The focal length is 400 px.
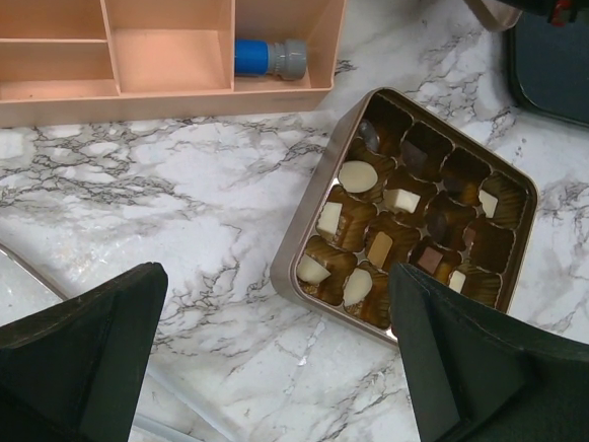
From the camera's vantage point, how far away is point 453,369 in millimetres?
92

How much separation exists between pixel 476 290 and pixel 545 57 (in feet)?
1.00

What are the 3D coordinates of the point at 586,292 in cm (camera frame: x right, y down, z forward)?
(31.9, 7.8, 43.0)

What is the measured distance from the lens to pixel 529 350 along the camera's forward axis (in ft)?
0.22

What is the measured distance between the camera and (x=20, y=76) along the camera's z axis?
0.899 ft

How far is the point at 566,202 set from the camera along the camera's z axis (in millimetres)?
439

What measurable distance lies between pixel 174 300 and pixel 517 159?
0.38 m

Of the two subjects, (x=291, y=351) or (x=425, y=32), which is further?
(x=425, y=32)

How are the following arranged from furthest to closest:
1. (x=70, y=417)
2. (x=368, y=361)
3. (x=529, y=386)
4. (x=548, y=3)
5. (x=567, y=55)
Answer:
1. (x=567, y=55)
2. (x=368, y=361)
3. (x=548, y=3)
4. (x=70, y=417)
5. (x=529, y=386)

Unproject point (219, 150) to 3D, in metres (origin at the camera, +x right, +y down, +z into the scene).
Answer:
(-0.062, -0.059, 0.330)

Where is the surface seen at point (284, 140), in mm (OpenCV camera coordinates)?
(-9, -71, 349)

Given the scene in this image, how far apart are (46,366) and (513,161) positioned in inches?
18.04

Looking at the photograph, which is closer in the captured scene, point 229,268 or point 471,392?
point 471,392

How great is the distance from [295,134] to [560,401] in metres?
0.32

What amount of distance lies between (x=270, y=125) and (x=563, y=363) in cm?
31.5

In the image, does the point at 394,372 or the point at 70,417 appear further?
the point at 394,372

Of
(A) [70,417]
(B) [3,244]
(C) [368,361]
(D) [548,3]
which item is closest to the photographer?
(A) [70,417]

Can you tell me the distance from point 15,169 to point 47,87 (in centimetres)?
6.4

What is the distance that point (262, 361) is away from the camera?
31.7 cm

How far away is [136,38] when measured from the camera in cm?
29.6

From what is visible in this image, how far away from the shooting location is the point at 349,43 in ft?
1.26

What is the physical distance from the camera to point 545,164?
438 millimetres

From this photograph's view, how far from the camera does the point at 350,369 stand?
33.8 cm
